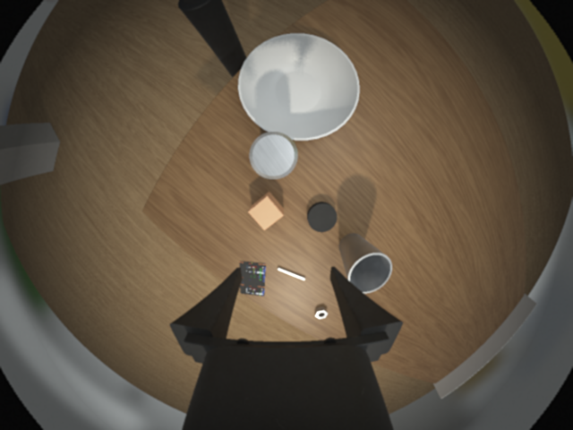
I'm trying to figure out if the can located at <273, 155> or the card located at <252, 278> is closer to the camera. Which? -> That would be the can.
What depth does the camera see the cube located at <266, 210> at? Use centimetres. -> About 32.2 cm from the camera.
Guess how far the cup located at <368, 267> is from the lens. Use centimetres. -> Approximately 34.0 cm.
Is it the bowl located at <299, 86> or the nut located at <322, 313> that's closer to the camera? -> It's the bowl.
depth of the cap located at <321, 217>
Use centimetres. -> That's 35.3 cm.
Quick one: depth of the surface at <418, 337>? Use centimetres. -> Approximately 49.6 cm.
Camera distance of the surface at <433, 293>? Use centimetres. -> The depth is 43.7 cm.
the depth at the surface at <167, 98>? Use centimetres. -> Roughly 83.4 cm from the viewpoint.
